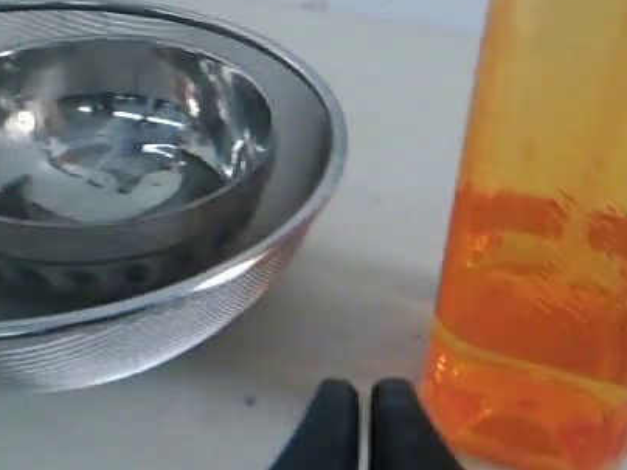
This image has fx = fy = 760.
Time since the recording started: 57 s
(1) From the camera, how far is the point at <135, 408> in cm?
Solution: It's 28.0 cm away.
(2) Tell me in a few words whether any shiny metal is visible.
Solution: Yes, there is.
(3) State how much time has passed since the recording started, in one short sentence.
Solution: 57 seconds have passed since the recording started.
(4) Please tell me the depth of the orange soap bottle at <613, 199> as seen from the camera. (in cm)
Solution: About 18.8 cm.
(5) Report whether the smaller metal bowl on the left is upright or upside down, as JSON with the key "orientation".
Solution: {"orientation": "upright"}
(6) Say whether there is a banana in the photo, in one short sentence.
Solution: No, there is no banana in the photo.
